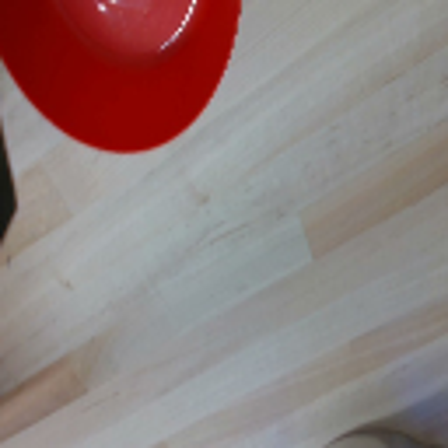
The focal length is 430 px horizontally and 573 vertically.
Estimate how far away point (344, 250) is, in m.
0.302
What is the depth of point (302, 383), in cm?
35.6
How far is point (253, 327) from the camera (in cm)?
32.9
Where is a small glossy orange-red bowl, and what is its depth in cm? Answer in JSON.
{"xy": [113, 75], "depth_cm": 23.5}
